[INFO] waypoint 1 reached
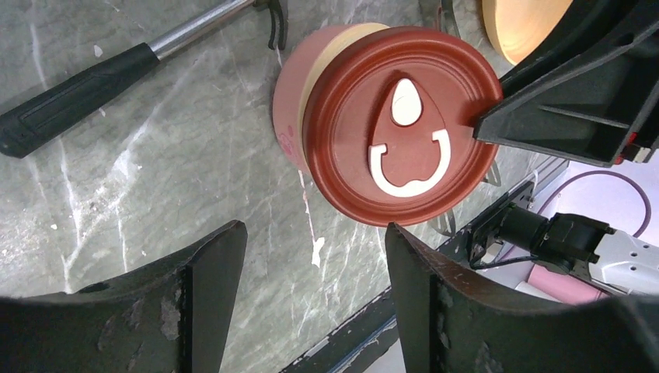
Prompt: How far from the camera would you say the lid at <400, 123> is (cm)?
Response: 17.5

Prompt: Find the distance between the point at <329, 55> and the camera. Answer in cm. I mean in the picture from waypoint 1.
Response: 19.5

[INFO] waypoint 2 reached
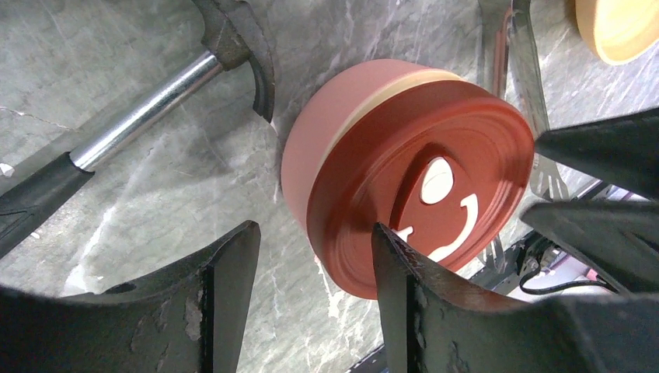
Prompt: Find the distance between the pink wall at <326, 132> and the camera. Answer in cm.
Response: 14.2

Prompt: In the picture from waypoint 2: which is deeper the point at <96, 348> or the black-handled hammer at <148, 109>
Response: black-handled hammer at <148, 109>

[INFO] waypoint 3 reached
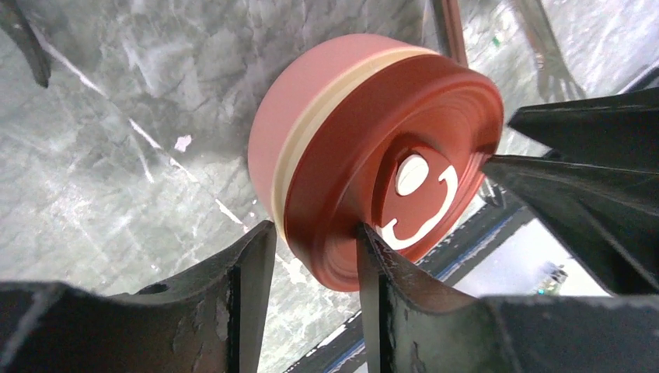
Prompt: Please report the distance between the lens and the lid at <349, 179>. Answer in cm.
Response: 11.5

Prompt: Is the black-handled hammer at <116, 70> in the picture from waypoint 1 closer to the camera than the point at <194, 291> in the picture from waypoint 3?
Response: No.

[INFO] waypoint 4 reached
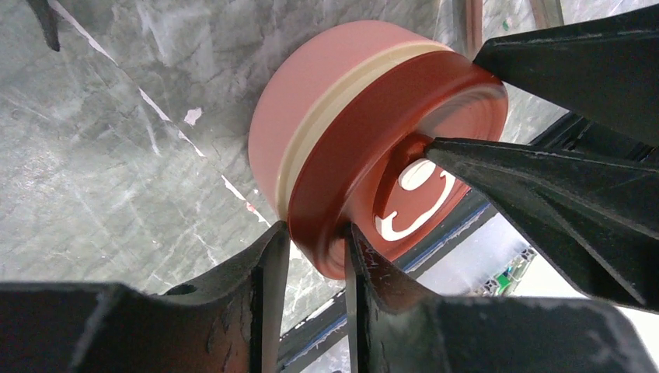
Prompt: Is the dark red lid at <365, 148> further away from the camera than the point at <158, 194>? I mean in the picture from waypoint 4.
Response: No.

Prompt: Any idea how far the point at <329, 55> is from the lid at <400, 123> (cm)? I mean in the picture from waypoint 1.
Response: 6.1

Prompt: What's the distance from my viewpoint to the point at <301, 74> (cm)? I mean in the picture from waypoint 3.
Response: 13.9

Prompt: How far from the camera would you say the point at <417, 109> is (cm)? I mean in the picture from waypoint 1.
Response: 17.2

